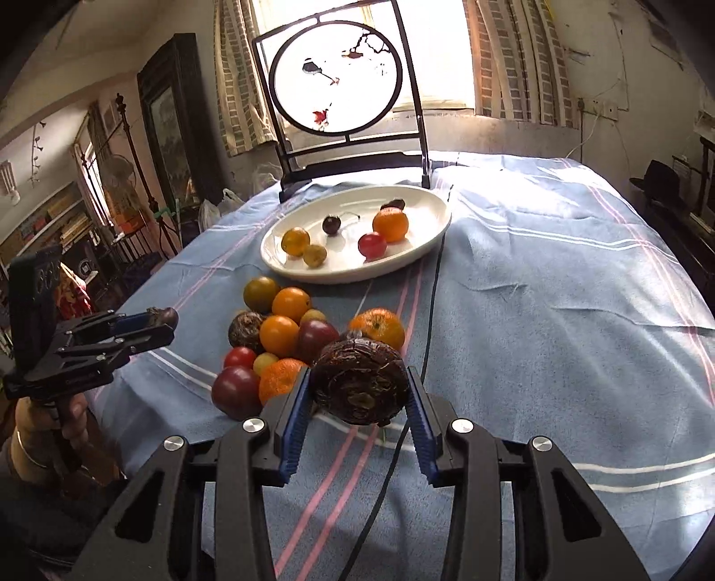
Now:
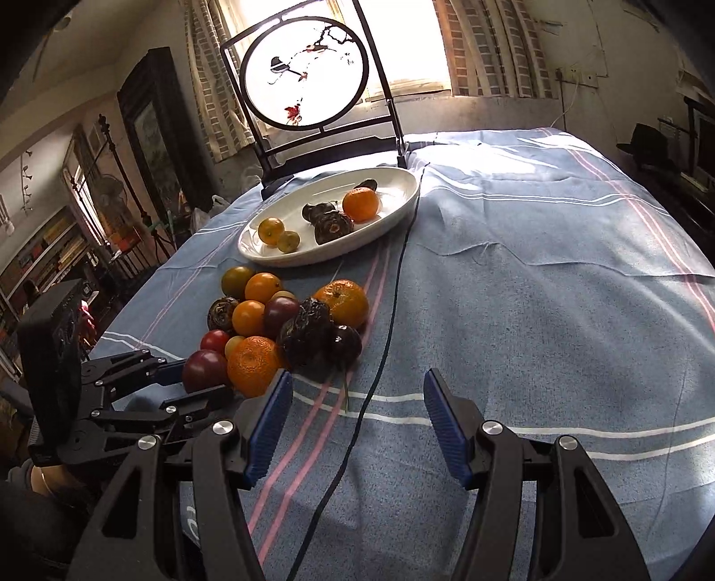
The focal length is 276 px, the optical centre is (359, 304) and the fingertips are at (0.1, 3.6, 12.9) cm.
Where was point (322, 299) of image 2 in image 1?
[362, 329]
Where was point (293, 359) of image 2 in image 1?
[331, 387]
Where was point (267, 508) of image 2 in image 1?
[306, 535]
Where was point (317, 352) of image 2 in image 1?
[355, 381]
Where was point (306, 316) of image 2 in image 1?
[353, 348]
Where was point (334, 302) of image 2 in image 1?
[374, 334]
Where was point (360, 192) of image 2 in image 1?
[393, 213]
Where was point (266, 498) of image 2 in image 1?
[306, 525]
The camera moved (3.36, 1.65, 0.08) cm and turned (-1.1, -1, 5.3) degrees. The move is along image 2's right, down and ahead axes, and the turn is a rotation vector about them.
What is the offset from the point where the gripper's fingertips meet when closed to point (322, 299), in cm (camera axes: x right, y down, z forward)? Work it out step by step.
Same point in image 1: (362, 329)
Lens distortion: small
Corrected for the turn = (362, 329) rotated by (1.1, 1, -5.3) degrees = (369, 323)
Disparity in x = 369 − 322 = 47 px
Pixels from centre = 369 − 359 = 10 px
Depth = (focal length × move right − pixels from centre × move ahead) ÷ disparity = (276 × 3.36 − 10 × 0.08) ÷ 47 = (927.36 − 0.8) ÷ 47 = 926.56 ÷ 47 = 19.7 cm
Right of the camera = (x − centre x) × depth ÷ focal length = (322 − 359) × 19.7 ÷ 276 = -2.6 cm
Down from the camera = (y − centre y) × depth ÷ focal length = (299 − 304) × 19.7 ÷ 276 = -0.4 cm
From the fingertips = (right, down, depth) − fingertips = (-2.6, -0.4, 19.7) − (0.1, 3.6, 12.9) = (-2.7, -4.0, 6.8) cm
If I closed now, would that point be between the fingertips? no
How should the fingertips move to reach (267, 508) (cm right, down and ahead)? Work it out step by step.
Same point in image 1: (306, 535)
Lens distortion: too large to triangulate
Depth by eye ≈ 11.0 cm
Right of the camera ≈ -4.9 cm
Down from the camera ≈ 10.8 cm
From the fingertips = (right, down, depth) − fingertips = (-4.9, 10.8, 11.0) − (0.1, 3.6, 12.9) = (-5.0, 7.2, -1.9) cm
If I closed now, would that point be between the fingertips? no
